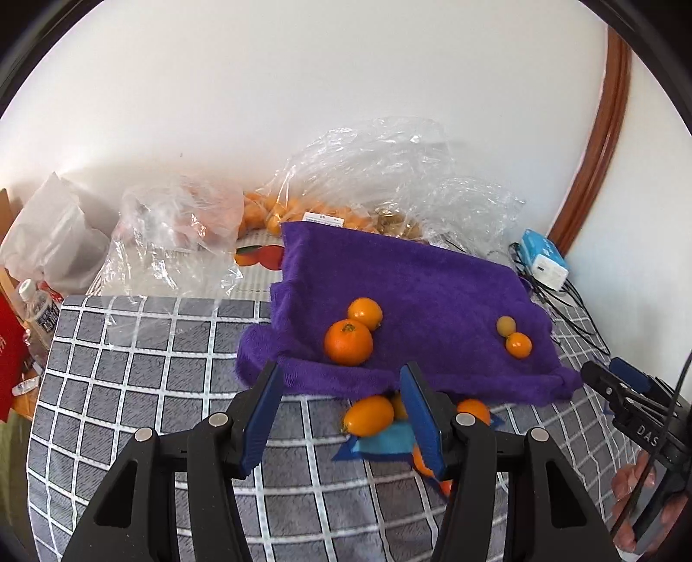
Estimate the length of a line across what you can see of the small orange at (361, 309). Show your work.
Actual size ~ 3.3 cm
Edge pixels: (351, 303), (381, 321)
Size in the image = sqrt((381 - 351)**2 + (321 - 303)**2) = 35 px
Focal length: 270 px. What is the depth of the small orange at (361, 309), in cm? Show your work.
Depth = focal length * actual size / size in the image = 270 * 3.3 / 35 = 25.5 cm
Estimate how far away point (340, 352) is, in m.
0.216
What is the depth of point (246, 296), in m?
0.279
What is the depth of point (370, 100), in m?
0.328
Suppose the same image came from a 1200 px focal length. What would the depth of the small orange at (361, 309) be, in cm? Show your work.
Depth = focal length * actual size / size in the image = 1200 * 3.3 / 35 = 113.1 cm
